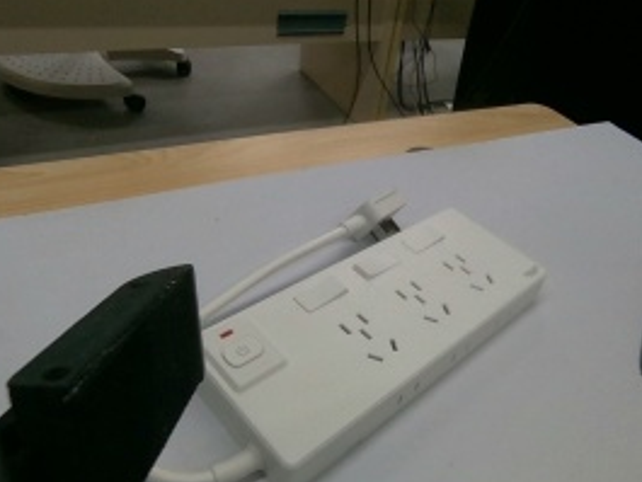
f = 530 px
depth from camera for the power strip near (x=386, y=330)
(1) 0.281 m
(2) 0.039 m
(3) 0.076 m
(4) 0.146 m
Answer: 1
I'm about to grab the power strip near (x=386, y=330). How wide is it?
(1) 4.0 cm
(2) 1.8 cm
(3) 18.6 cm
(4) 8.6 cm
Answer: 4
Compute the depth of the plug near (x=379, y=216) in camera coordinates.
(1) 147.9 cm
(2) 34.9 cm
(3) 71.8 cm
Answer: 2
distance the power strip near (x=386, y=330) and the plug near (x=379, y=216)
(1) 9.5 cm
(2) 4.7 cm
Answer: 1
